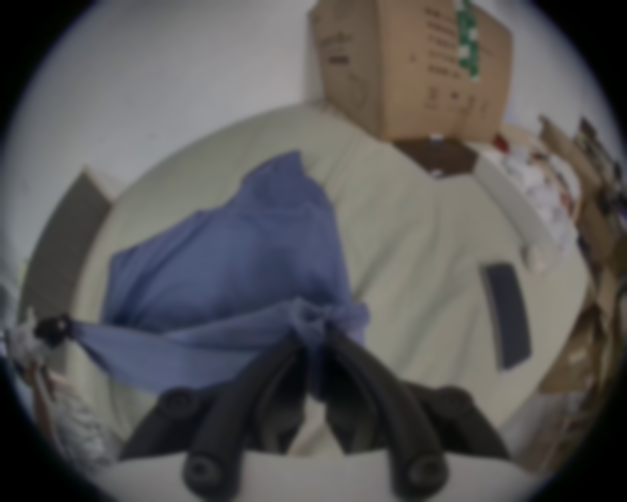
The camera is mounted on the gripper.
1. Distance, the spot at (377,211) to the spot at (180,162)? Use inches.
32 in
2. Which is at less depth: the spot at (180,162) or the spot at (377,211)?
the spot at (377,211)
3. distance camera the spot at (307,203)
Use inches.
12 in
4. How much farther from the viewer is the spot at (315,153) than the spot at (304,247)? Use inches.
6 in
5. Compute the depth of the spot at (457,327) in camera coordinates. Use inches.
7 in
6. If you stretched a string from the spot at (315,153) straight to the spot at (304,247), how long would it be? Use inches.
11 in
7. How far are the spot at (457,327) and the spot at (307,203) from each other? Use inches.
11 in
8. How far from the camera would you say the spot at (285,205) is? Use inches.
12 in
